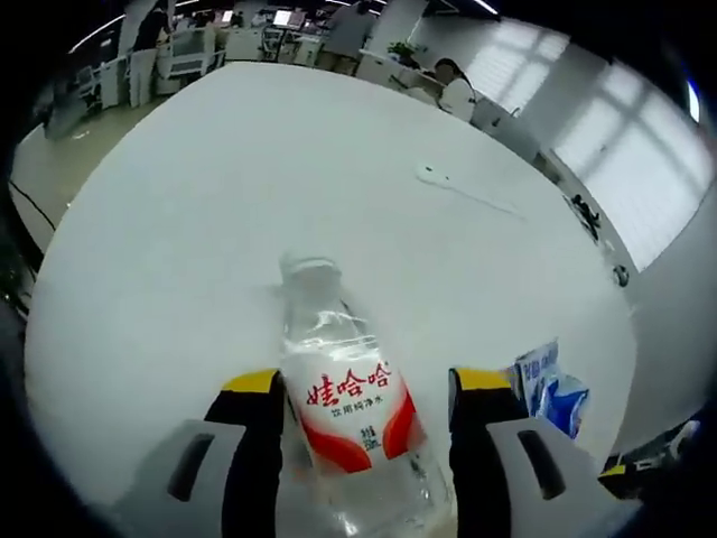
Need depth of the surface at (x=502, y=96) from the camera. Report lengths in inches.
97.1 in

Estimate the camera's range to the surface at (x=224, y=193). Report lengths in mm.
181 mm

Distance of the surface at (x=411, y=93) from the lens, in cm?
170.8 cm

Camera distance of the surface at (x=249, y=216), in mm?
177 mm

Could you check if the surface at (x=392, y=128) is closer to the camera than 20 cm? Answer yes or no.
no

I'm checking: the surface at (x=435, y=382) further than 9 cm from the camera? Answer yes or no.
yes

